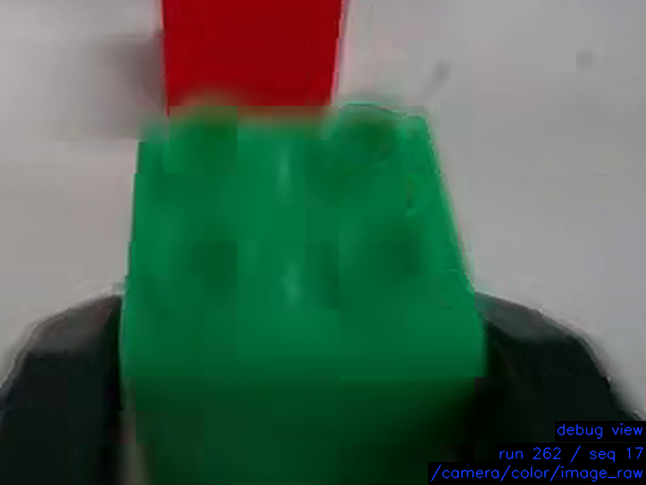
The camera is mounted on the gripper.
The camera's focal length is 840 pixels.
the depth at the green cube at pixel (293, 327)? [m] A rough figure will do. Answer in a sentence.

The camera sees the green cube at pixel (293, 327) at a depth of 0.08 m.

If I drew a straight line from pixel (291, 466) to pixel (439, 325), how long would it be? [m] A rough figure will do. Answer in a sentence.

Going straight from pixel (291, 466) to pixel (439, 325) covers 0.02 m.

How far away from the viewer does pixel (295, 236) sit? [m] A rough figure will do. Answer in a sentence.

Pixel (295, 236) is at a depth of 0.08 m.

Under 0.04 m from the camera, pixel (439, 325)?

No

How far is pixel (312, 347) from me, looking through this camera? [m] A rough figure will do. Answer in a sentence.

The distance from the camera to pixel (312, 347) is 0.07 m.

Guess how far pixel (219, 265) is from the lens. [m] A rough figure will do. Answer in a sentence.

The camera is separated from pixel (219, 265) by 0.08 m.

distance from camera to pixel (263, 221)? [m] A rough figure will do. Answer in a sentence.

Pixel (263, 221) has a depth from the camera of 0.08 m.

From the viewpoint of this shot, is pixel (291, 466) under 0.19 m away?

Yes

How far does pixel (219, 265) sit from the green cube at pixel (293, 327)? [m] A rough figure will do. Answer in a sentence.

The green cube at pixel (293, 327) and pixel (219, 265) sit about 0.01 m from each other.

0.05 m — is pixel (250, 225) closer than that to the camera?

No

